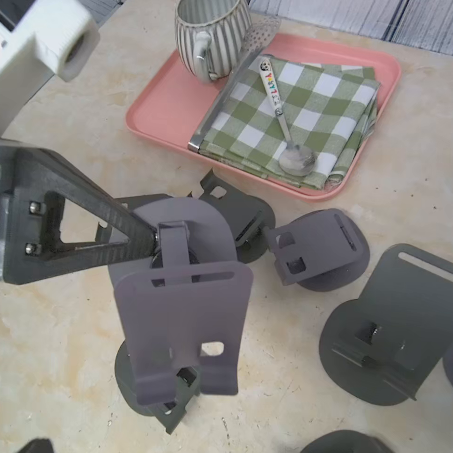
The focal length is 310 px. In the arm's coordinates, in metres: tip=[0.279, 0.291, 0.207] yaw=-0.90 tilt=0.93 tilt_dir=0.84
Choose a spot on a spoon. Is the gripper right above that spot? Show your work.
Spoon: at (297, 160)
Where the gripper would land: (256, 435)
Error right in the picture ≈ 0.061 m
Error up in the picture ≈ 0.247 m
Picture right, in the arm's axes = (cos(yaw), sin(yaw)) = (cos(-0.90), sin(-0.90)) = (0.622, -0.783)
Picture up, in the arm's axes = (-sin(yaw), cos(yaw)) = (0.783, 0.622)
Move = error right × picture right + error up × picture up = 0.061 × (0.622, -0.783) + 0.247 × (0.783, 0.622) = (0.231, 0.106) m
Target = tip + move = (0.279, 0.291) + (0.231, 0.106) = (0.510, 0.397) m
Distance to move = √(0.231² + 0.106²) = 0.254 m
Lined up (within 0.02 m)? 0.254 ≥ 0.02, so no
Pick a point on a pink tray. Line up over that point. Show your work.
Pink tray: at (166, 113)
Where the gripper would land: (256, 435)
Error right in the picture ≈ -0.100 m
Error up in the picture ≈ 0.370 m
Picture right, in the arm's axes = (cos(yaw), sin(yaw)) = (cos(-0.90), sin(-0.90)) = (0.622, -0.783)
Picture up, in the arm's axes = (-sin(yaw), cos(yaw)) = (0.783, 0.622)
Move = error right × picture right + error up × picture up = -0.100 × (0.622, -0.783) + 0.370 × (0.783, 0.622) = (0.228, 0.308) m
Target = tip + move = (0.279, 0.291) + (0.228, 0.308) = (0.507, 0.599) m
Distance to move = √(0.228² + 0.308²) = 0.383 m
Lined up before moving (within 0.02 m)? 0.383 ≥ 0.02, so no
